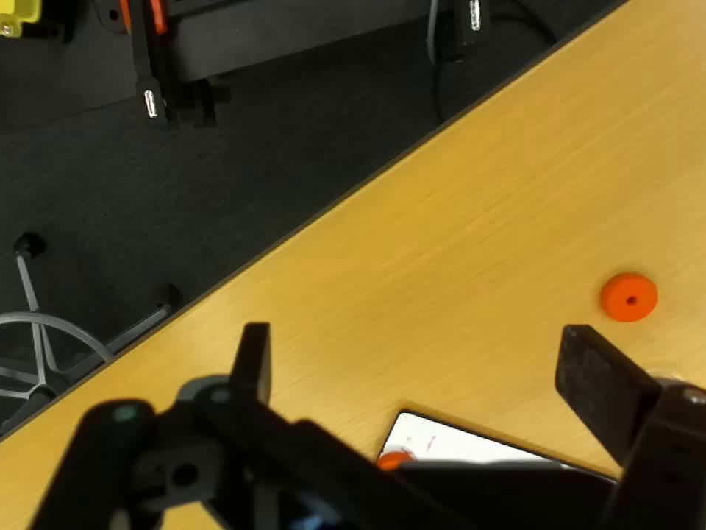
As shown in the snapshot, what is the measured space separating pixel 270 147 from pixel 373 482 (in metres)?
1.321

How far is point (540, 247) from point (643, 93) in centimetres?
11.8

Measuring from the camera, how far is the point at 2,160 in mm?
1371

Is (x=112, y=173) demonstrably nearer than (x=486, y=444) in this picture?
No

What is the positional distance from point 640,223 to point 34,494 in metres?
0.582

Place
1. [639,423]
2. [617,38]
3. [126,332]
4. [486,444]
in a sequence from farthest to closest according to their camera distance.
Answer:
[126,332], [486,444], [617,38], [639,423]

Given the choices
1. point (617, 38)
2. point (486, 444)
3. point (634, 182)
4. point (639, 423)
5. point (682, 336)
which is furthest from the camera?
point (486, 444)

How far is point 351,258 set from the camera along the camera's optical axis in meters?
0.415

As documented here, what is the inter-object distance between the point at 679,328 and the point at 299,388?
0.980 ft

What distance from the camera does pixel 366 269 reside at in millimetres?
418

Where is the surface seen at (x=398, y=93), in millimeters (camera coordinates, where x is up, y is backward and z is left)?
(406, -1295, -107)

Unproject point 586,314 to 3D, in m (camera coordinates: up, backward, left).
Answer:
(-0.038, -0.425, -0.177)

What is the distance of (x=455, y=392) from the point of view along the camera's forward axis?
455mm

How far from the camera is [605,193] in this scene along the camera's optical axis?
39.1 centimetres

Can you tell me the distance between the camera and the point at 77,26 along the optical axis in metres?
0.406

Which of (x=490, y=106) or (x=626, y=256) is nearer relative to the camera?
(x=490, y=106)

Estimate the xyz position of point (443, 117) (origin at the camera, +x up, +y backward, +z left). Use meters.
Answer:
(0.354, -1.316, -0.216)

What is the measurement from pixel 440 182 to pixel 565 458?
265 millimetres

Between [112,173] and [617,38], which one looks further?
[112,173]

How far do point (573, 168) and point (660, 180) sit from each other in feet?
0.192

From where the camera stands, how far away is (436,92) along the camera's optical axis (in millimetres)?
1294

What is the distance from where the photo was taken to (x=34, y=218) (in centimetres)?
142.5

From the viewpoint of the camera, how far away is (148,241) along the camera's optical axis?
1.444 meters
